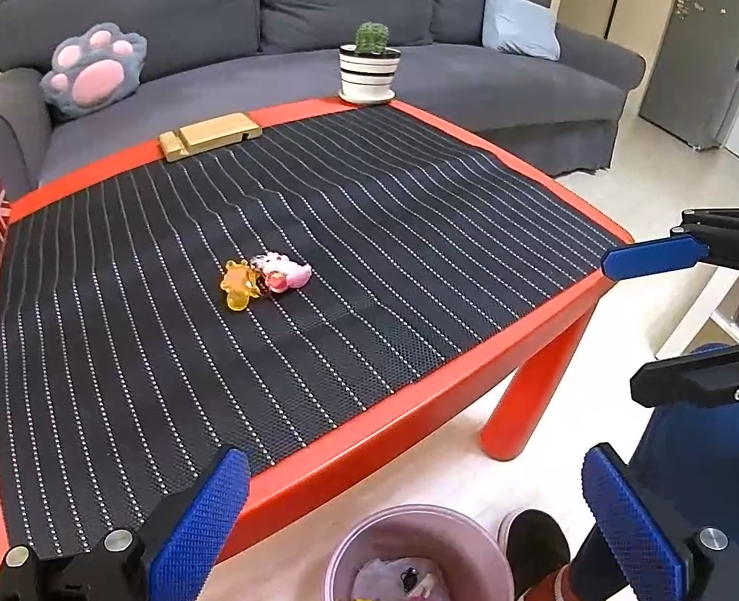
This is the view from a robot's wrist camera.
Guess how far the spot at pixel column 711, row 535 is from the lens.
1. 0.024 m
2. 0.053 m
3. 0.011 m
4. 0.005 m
2
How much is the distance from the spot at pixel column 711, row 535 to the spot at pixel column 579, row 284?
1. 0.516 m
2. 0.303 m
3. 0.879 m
2
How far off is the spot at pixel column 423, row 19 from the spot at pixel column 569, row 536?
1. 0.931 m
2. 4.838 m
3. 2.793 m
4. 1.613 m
4
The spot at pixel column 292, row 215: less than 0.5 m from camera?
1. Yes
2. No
1
